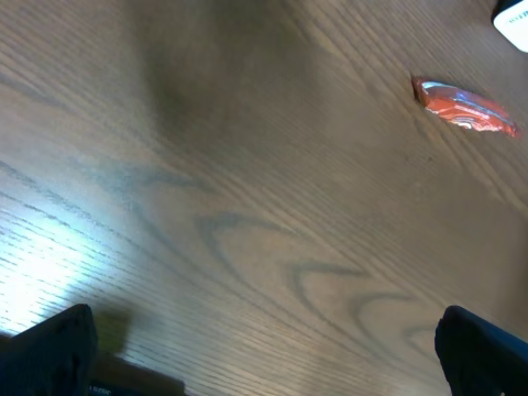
| the crinkled red packet seen at (472,111) distance from fingertips | 44.9 cm |
